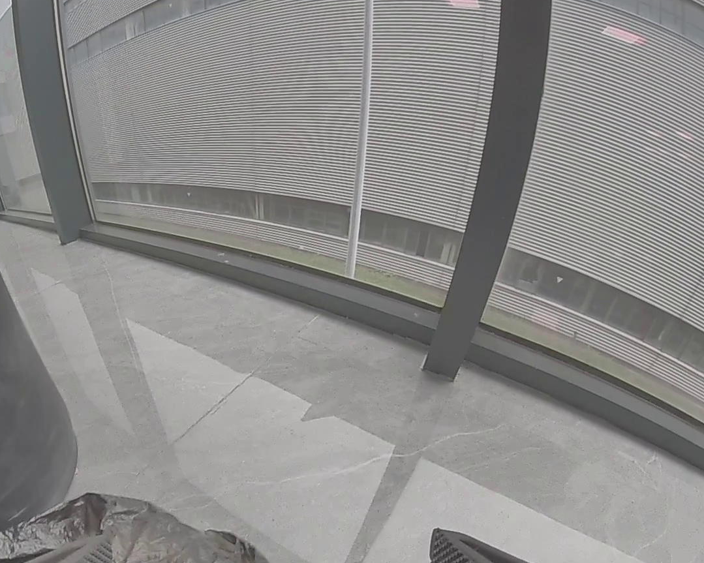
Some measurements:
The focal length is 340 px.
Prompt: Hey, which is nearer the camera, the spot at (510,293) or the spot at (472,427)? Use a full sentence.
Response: The nearer to the camera, of the spot at (510,293) and the spot at (472,427), is the spot at (472,427).

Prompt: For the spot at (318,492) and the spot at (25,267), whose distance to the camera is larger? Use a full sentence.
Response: Between the spot at (318,492) and the spot at (25,267), the object deeper in the scene is the spot at (25,267).

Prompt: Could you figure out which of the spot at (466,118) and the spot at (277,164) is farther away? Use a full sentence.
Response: When the spot at (466,118) and the spot at (277,164) are compared by camera distance, the farther is the spot at (277,164).

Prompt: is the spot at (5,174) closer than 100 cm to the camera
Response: No.

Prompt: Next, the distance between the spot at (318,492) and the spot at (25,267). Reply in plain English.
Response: Straight-line distance, the spot at (318,492) to the spot at (25,267): 136.3 cm.

